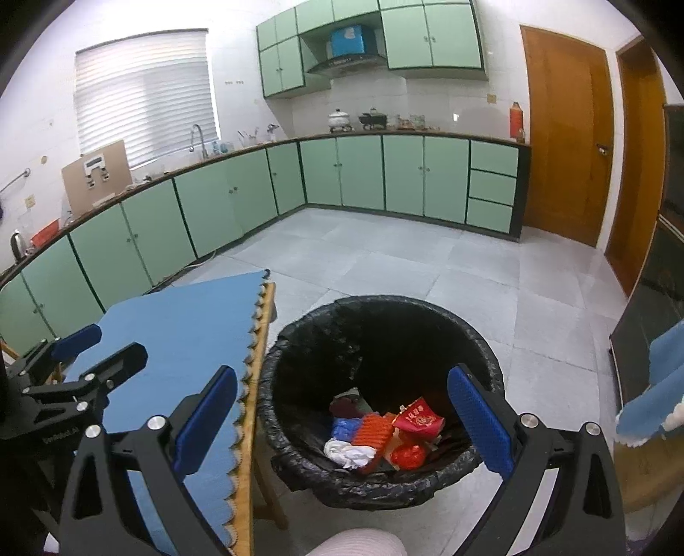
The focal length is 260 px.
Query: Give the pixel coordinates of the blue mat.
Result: (188, 325)
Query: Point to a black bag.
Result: (385, 325)
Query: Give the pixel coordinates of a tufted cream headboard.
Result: I'd need a view that shows the tufted cream headboard, and this one doesn't.
